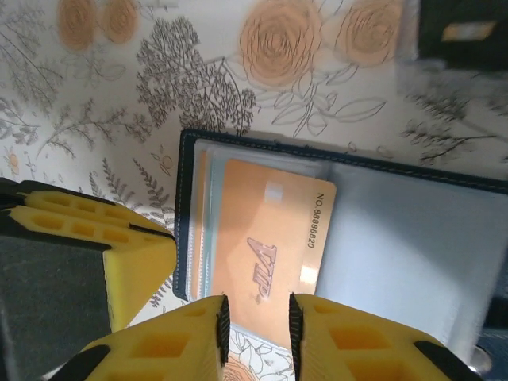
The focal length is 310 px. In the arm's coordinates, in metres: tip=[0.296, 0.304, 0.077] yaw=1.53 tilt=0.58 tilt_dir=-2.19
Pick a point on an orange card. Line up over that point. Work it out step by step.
Orange card: pixel (275, 212)
Going straight down, the gripper lands at: (311, 257)
Offset right in the picture ≈ -0.017 m
Offset up in the picture ≈ 0.019 m
Picture right, in the arm's axes = (cos(yaw), sin(yaw)) = (cos(1.53), sin(1.53)) = (0.041, 0.999)
Picture up, in the arm's axes = (-sin(yaw), cos(yaw)) = (-0.999, 0.041)
Move = offset right × picture right + offset up × picture up = -0.017 × (0.041, 0.999) + 0.019 × (-0.999, 0.041) = (-0.020, -0.016) m
Goal = tip + move = (0.296, 0.304) + (-0.020, -0.016) = (0.276, 0.288) m
Distance to move = √((-0.020)² + (-0.016)²) = 0.026 m
Lined up already (within 0.02 m)? 0.026 ≥ 0.02, so no
